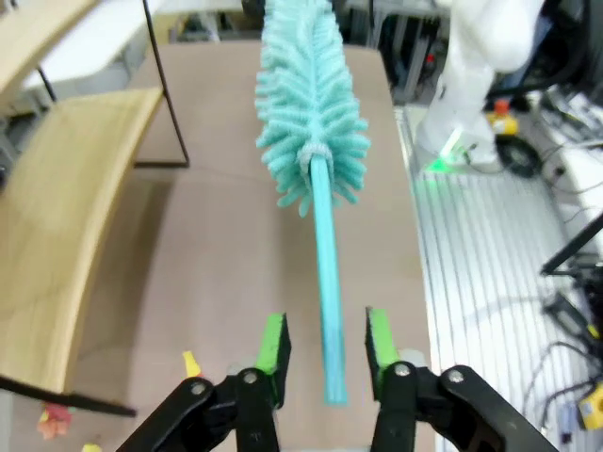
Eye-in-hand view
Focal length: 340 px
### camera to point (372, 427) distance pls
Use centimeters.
36.5 centimeters.

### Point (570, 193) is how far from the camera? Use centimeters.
69.4 centimeters.

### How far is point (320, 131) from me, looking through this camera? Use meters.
0.180 meters.

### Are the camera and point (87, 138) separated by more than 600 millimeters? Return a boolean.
False

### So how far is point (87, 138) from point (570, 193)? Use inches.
40.2 inches.

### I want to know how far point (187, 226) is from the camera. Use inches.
19.5 inches.

